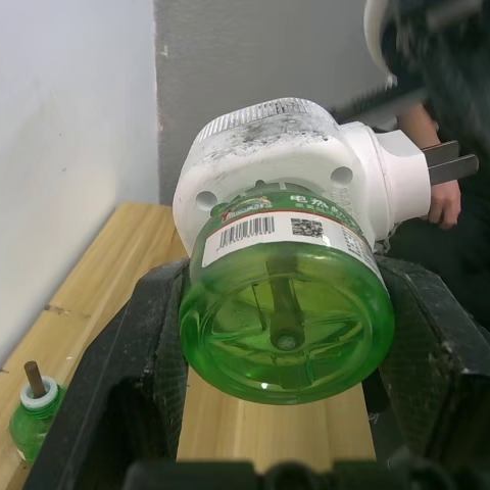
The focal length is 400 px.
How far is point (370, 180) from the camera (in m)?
0.109
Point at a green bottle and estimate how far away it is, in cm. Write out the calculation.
Location: (288, 311)
Edge pixels: (185, 295), (387, 295)
Size in pixels = 387 - 185 = 202 px
Physical size ~ 3.8 cm
Depth = focal length * physical size / size in pixels = 400 * 3.8 / 202 = 7.5 cm
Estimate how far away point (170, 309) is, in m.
0.076
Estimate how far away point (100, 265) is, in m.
0.426
